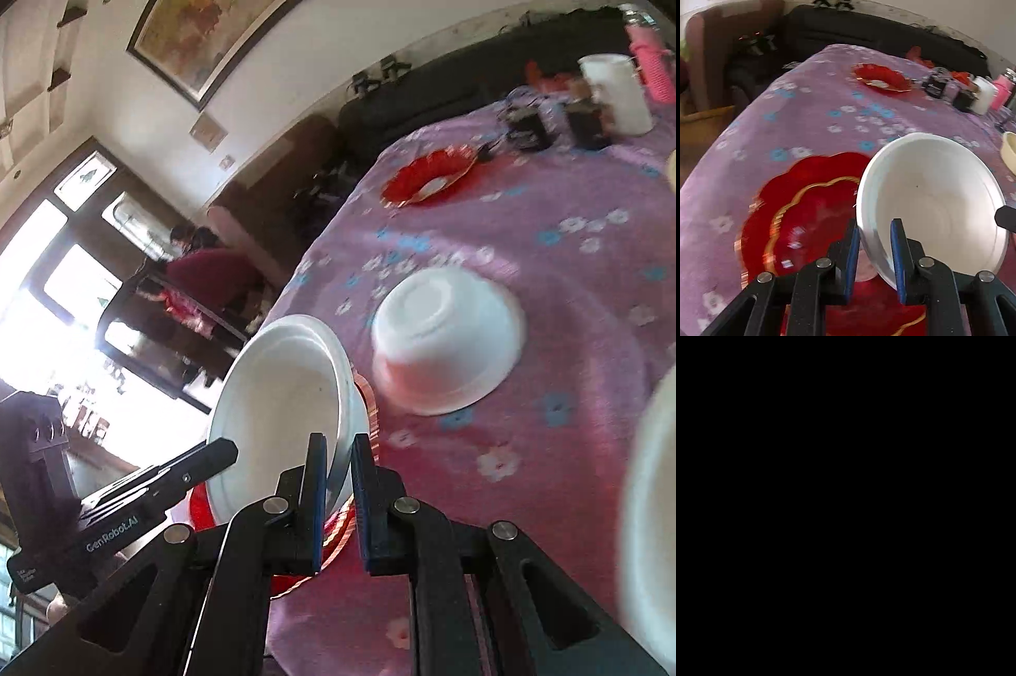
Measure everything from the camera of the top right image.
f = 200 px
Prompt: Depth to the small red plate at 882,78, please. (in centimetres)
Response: About 48.8 cm.

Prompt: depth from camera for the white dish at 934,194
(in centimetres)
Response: About 16.3 cm.

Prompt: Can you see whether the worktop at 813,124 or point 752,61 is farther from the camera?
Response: Point 752,61.

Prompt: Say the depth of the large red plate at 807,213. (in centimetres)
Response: About 18.9 cm.

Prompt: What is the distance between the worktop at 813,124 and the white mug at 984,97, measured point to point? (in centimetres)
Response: About 51.0 cm.

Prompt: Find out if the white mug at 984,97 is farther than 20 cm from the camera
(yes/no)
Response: Yes.

